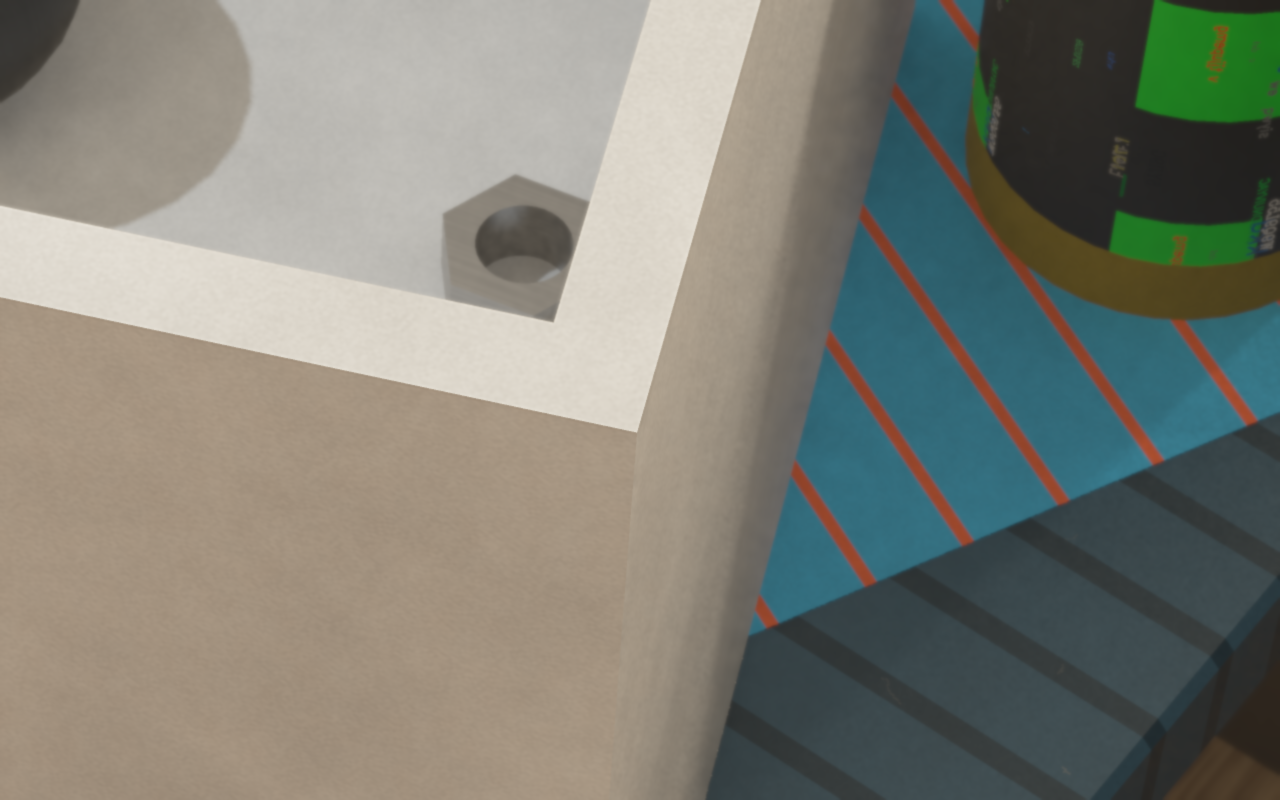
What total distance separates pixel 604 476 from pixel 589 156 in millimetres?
298

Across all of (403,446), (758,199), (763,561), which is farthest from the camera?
(763,561)

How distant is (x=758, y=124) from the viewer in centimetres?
75.2

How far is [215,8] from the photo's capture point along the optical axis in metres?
0.996

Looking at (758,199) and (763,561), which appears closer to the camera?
(758,199)

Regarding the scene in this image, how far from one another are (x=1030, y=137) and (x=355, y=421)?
0.283m

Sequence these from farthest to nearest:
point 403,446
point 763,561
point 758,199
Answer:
point 763,561 > point 758,199 > point 403,446

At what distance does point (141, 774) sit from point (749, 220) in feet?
0.357

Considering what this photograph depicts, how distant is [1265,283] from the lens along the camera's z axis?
0.966 metres

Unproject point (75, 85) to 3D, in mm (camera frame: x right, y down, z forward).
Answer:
(-96, -53, 985)

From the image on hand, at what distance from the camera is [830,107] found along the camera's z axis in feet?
2.842

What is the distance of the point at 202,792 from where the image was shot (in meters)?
0.763

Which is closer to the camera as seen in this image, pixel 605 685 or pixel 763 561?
pixel 605 685

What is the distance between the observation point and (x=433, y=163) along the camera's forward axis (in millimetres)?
978

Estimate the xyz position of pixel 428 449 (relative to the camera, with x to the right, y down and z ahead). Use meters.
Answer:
(-0.025, 0.006, 0.690)

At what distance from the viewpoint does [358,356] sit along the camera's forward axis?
0.683m

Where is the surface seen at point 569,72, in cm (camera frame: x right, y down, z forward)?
(-1.2, -5.6, 99.1)

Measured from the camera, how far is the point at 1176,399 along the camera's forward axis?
0.959 m

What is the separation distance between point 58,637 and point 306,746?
0.116 ft

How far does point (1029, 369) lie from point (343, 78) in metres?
0.128

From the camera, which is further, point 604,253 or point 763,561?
point 763,561

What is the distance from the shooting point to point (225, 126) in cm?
98.1

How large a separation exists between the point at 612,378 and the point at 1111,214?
281 millimetres
